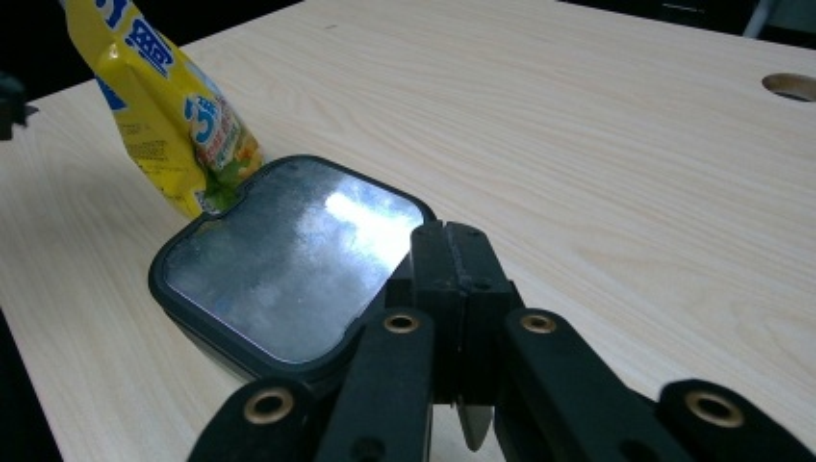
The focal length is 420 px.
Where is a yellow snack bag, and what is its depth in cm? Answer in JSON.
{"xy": [191, 143], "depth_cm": 19.4}
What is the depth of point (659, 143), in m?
0.299
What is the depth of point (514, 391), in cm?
7.0
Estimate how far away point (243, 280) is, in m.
0.128
